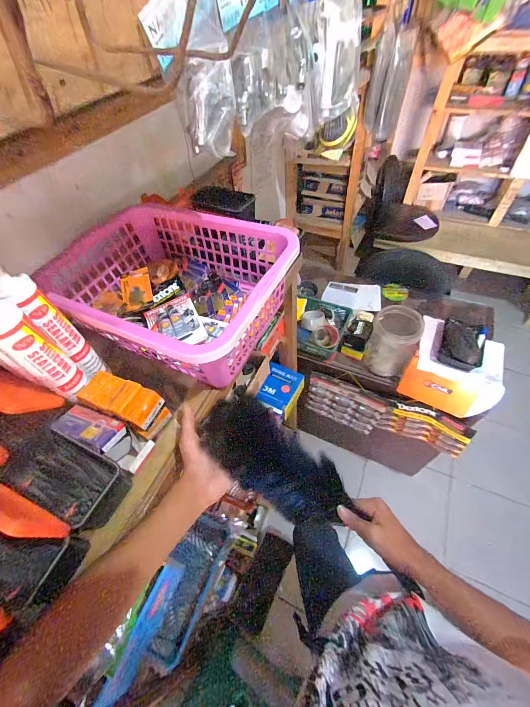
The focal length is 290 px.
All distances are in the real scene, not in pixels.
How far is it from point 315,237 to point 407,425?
3.991ft

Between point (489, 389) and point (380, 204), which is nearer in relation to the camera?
point (489, 389)

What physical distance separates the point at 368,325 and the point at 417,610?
753 millimetres

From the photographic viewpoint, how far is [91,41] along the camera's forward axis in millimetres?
266

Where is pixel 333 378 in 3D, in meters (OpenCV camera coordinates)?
(0.272, 0.100, 1.155)

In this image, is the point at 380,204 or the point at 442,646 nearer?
the point at 442,646

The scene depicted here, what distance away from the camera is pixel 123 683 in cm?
45.1

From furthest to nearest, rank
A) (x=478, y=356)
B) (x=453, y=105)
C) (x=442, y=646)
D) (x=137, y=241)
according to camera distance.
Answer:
(x=453, y=105)
(x=478, y=356)
(x=137, y=241)
(x=442, y=646)

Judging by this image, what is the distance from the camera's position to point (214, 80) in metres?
0.370

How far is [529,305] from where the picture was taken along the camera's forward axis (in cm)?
204.6

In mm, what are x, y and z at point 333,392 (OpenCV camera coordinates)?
(287, 162, 1212)

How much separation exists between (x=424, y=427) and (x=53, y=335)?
1.183 metres

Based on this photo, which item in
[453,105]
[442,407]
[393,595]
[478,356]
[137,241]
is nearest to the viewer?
[393,595]

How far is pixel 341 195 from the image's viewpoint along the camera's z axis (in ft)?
4.892

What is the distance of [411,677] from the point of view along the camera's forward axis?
26.1cm

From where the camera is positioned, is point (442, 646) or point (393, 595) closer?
point (442, 646)

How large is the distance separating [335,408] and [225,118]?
111.0 centimetres

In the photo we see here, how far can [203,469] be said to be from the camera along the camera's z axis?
0.410m

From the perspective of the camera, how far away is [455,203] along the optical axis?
2.218 metres

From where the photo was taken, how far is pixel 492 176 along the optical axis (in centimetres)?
196.3

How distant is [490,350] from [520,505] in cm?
103.4

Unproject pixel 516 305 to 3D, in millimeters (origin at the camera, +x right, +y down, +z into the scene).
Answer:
(1872, -357, 2157)

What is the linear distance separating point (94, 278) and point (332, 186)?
52.04 inches
